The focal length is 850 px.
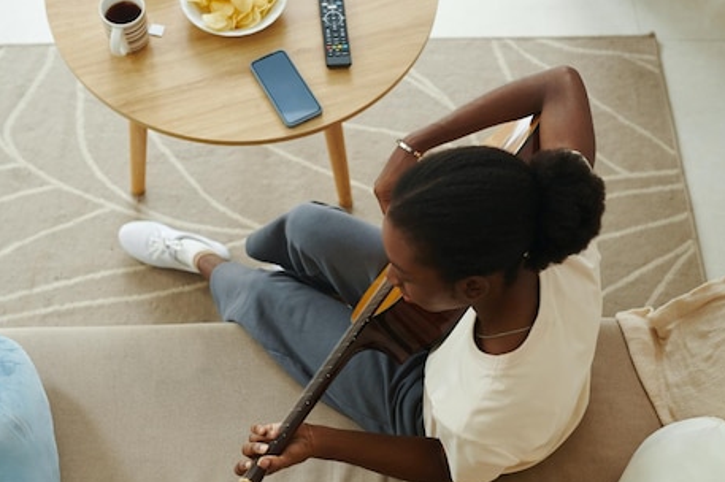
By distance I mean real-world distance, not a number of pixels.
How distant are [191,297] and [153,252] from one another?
14 centimetres

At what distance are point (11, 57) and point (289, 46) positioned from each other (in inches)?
37.8

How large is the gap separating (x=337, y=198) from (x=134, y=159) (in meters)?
0.50

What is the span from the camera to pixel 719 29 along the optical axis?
2.47 m

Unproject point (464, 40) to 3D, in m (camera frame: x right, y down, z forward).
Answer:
(0.28, -0.55, 2.35)

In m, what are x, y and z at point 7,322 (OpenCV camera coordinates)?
(-0.80, 0.18, 1.88)

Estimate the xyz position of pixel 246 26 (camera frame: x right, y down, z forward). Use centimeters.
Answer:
(-22, -41, 165)

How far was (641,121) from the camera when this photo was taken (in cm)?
228

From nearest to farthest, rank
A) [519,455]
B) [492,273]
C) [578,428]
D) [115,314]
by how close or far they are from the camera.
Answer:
[492,273] < [519,455] < [578,428] < [115,314]

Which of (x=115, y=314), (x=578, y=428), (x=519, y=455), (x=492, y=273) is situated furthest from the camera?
(x=115, y=314)

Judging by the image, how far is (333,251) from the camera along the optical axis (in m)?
1.54

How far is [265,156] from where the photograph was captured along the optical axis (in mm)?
2145

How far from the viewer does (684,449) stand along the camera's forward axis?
121 cm

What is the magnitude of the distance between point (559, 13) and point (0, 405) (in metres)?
1.85

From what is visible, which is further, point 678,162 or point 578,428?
point 678,162

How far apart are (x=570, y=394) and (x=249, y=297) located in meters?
0.64

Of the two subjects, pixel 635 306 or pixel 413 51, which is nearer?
pixel 413 51

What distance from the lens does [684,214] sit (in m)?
2.16

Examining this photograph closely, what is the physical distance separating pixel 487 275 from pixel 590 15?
1.67 meters

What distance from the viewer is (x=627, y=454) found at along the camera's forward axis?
1.42m

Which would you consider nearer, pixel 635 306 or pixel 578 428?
pixel 578 428

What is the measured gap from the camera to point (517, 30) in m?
2.39

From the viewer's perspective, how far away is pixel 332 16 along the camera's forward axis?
1.66m
